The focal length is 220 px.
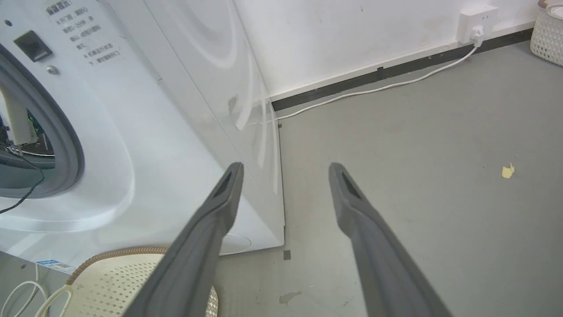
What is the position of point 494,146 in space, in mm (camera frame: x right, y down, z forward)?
(510, -25, 490)

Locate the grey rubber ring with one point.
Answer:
[66, 145]

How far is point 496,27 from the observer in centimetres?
65.8

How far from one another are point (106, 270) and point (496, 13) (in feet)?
4.111

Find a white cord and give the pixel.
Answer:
(374,91)

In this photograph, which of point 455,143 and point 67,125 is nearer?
point 67,125

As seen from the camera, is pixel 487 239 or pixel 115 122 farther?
pixel 487 239

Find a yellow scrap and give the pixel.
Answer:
(508,171)

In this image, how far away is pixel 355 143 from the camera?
0.627 meters

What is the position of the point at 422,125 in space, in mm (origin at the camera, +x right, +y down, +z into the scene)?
(399, -88, 592)

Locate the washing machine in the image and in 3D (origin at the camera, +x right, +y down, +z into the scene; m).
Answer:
(145, 110), at (-0.127, -0.044, 0.205)

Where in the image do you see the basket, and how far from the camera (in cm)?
(115, 282), 47.5 cm

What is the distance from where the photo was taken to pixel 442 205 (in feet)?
1.468

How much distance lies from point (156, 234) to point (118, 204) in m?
0.087

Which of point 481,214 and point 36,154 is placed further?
point 481,214

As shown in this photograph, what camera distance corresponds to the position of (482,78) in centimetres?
63.4

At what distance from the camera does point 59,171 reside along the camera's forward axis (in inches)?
11.27

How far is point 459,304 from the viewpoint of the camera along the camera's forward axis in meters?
0.334

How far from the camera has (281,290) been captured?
0.436 meters

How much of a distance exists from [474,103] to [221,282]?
81.0cm

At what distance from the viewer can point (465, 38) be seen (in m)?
0.667

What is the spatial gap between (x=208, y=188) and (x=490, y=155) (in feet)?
2.022

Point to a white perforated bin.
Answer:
(547, 32)
